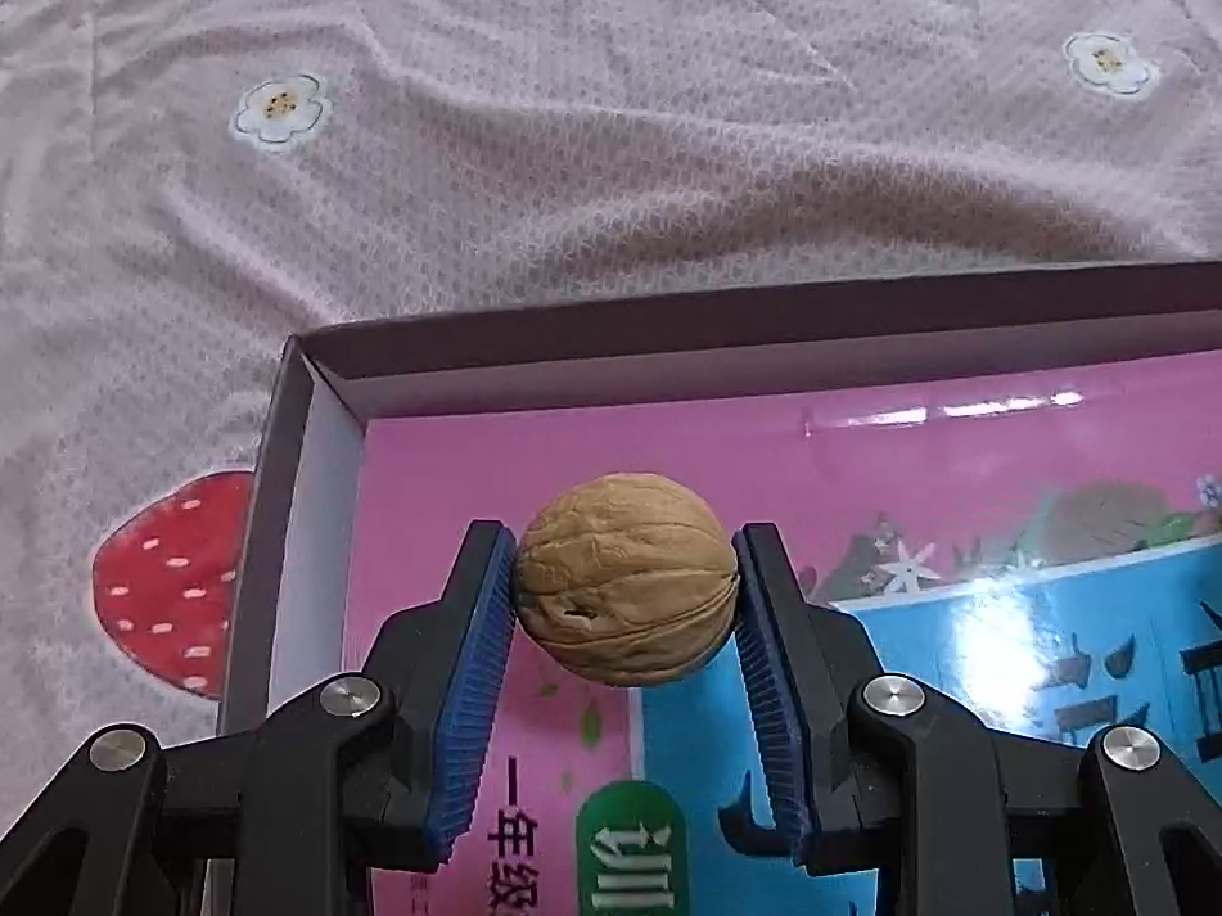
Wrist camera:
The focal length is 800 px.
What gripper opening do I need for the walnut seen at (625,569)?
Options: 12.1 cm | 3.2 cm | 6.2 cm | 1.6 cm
3.2 cm

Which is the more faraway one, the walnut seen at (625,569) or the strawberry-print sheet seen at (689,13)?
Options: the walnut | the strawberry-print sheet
the strawberry-print sheet

